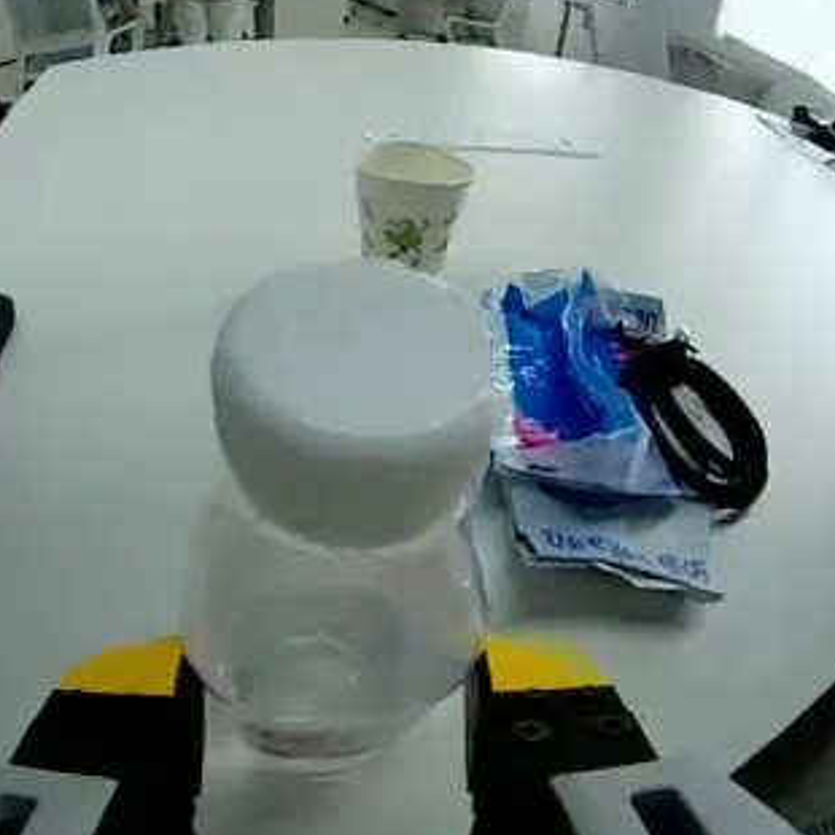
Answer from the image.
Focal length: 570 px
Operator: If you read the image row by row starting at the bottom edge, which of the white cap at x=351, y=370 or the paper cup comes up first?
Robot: the white cap
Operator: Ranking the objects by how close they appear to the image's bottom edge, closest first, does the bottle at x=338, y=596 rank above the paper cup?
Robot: yes
